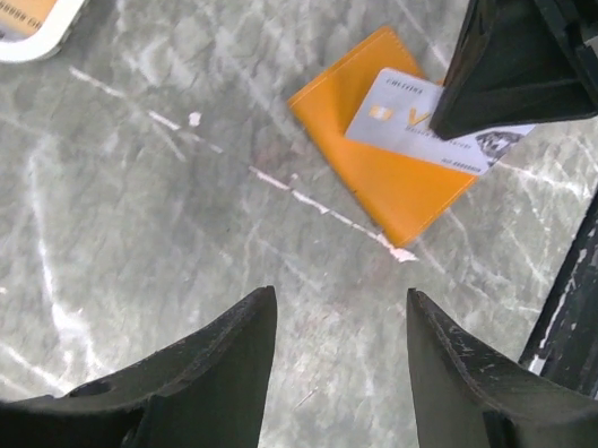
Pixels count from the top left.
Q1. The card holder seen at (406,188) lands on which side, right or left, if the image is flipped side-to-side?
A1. left

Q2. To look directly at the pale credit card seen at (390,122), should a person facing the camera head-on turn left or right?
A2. left

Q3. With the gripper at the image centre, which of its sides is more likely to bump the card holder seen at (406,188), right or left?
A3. right

